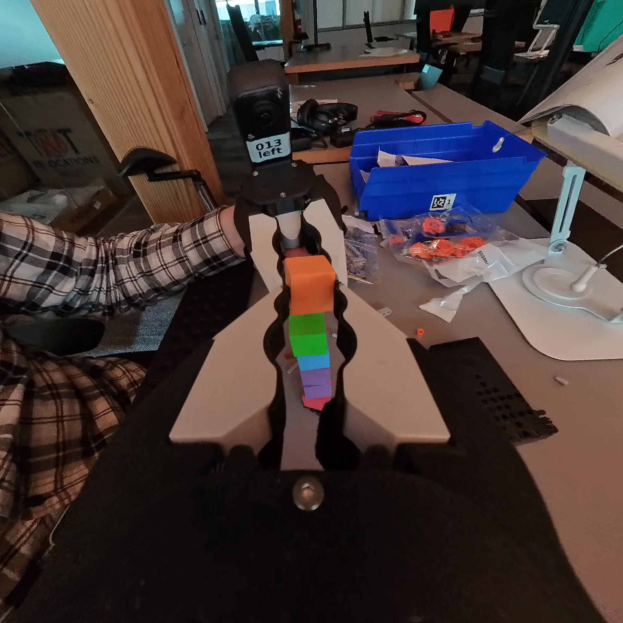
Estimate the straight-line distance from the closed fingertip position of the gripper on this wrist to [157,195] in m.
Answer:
0.74

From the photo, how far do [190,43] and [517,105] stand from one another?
4084mm

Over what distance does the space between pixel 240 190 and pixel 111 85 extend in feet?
6.44

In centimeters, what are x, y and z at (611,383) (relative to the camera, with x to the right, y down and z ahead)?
(31.2, 7.5, 27.2)

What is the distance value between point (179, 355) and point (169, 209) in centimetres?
58.5

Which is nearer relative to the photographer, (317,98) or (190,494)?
(190,494)

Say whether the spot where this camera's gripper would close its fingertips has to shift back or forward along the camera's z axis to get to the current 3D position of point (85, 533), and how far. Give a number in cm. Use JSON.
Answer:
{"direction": "back", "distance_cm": 10.6}

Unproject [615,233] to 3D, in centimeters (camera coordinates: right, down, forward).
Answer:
(50.8, -13.1, 43.7)

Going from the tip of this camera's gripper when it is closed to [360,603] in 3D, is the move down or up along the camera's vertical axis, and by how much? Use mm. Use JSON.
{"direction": "down", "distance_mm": 57}

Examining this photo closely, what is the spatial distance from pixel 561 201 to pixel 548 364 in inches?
8.64

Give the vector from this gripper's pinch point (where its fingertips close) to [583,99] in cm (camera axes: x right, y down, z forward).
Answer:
(26.7, -19.4, 10.5)

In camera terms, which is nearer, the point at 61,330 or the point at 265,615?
the point at 265,615

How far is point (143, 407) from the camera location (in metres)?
0.07

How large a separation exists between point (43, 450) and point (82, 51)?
0.70 metres

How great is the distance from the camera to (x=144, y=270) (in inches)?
14.50

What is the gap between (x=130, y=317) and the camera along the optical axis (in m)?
1.40

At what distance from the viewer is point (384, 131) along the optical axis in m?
0.56

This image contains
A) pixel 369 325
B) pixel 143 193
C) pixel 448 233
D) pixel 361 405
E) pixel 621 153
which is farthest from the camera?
pixel 143 193

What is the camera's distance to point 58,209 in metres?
1.83

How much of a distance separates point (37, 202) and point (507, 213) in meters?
2.85

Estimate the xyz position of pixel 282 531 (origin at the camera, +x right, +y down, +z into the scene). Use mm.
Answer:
(-5, 37, 44)

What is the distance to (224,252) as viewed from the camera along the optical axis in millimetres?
360

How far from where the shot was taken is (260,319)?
0.10 meters

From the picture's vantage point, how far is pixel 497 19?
5.876ft

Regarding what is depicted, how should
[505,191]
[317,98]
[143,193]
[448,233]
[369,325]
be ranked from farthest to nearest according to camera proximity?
[317,98] > [143,193] > [505,191] > [448,233] > [369,325]

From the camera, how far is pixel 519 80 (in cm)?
204.2
